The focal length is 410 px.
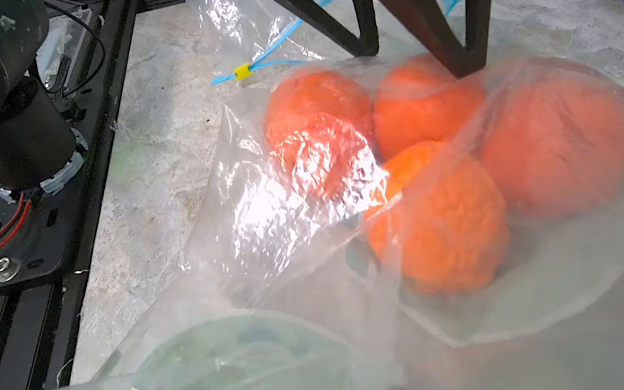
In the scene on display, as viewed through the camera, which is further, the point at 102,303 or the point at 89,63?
the point at 89,63

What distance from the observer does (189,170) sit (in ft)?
1.003

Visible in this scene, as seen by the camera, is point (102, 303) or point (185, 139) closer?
point (102, 303)

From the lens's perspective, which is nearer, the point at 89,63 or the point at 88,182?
the point at 88,182

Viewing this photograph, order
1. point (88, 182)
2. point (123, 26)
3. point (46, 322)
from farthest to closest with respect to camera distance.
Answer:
point (123, 26) → point (88, 182) → point (46, 322)

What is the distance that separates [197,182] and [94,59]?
22.9 centimetres

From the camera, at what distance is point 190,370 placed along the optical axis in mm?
211

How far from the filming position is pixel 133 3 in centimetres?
50.5

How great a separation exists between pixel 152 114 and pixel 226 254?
0.168 meters

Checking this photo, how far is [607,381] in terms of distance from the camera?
0.636 ft

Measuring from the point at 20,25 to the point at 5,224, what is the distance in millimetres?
125

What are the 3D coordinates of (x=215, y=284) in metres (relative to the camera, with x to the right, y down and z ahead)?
(-0.058, 0.049, 0.242)

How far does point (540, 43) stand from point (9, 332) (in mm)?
445

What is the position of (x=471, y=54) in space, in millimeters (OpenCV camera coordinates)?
(79, -66, 205)

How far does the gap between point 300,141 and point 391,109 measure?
54 mm

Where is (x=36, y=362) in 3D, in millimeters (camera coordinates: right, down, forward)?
(-153, 86, 223)

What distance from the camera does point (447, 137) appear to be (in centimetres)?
21.3

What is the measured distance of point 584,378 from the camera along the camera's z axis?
195mm

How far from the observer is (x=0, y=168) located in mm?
263

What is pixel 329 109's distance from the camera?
238 millimetres

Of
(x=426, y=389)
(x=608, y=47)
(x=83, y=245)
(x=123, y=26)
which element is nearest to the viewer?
(x=426, y=389)

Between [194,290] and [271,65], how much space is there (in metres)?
0.212

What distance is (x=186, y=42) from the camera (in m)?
0.425
